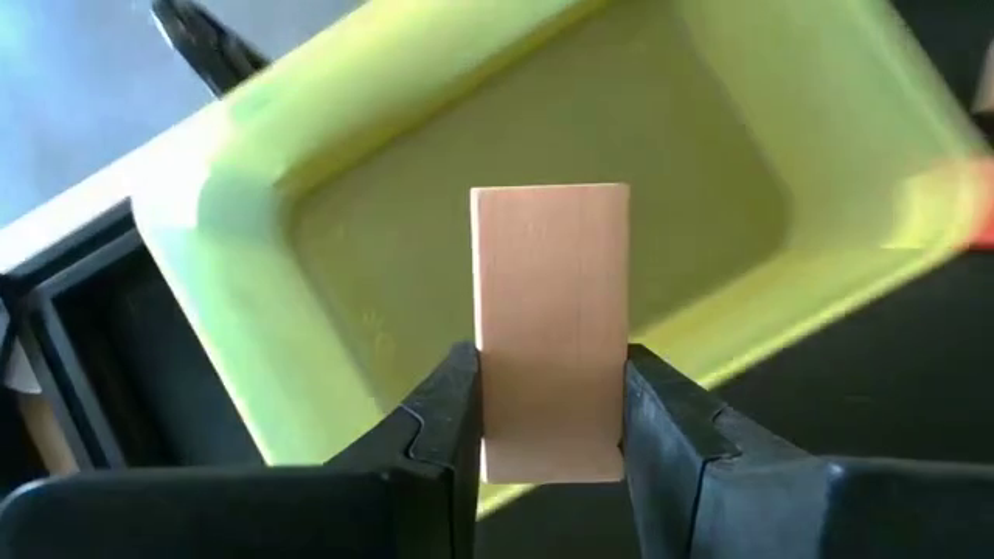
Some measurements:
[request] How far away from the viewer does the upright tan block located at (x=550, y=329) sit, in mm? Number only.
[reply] 93
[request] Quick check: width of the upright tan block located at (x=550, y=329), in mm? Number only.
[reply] 28
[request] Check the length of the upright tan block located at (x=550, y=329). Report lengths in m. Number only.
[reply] 0.055
